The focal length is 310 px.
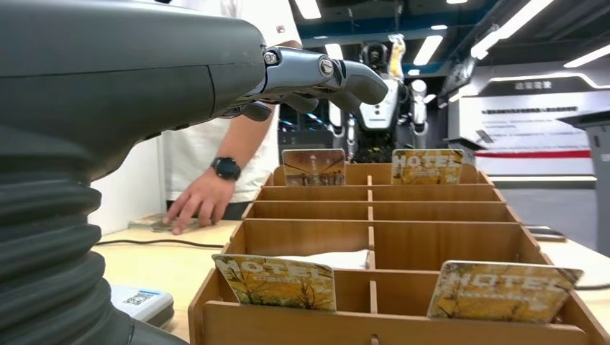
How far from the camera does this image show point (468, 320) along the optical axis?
15.9 centimetres

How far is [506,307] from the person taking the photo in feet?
0.50

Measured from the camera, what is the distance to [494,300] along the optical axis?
0.498 ft
